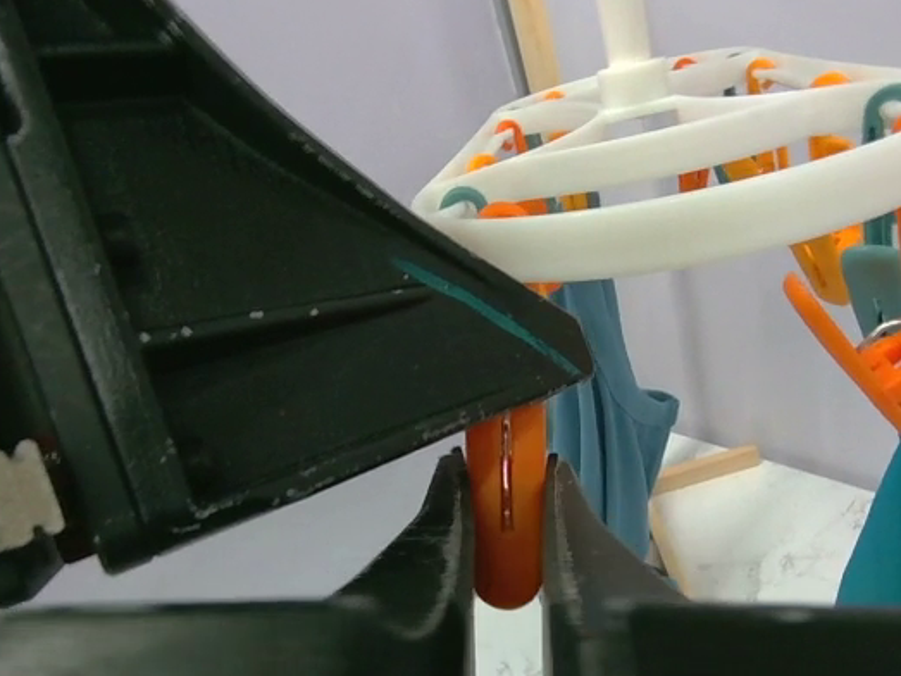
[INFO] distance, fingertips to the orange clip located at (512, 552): 1.3 in
